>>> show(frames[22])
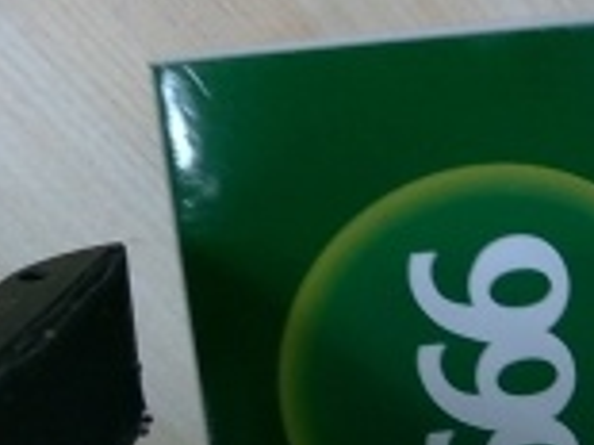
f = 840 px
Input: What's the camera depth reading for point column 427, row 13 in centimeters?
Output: 17 cm.
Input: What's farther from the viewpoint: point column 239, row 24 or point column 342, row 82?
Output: Point column 239, row 24.
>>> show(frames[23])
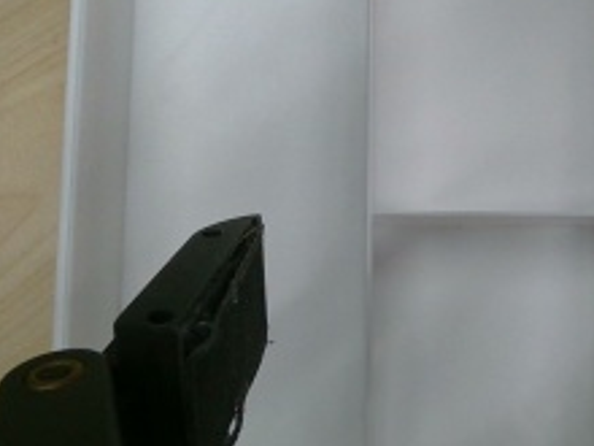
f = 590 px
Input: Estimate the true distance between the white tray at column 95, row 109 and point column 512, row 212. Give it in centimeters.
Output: 12 cm.
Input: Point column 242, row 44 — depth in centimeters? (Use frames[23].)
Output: 19 cm.
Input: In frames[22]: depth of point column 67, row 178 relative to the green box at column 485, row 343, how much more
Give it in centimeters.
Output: 8 cm.
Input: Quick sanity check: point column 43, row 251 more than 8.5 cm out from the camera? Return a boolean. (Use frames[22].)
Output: True
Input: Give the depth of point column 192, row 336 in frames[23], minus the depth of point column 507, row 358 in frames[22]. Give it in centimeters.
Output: -3 cm.
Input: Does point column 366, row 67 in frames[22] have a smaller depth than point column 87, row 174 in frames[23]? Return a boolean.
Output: True
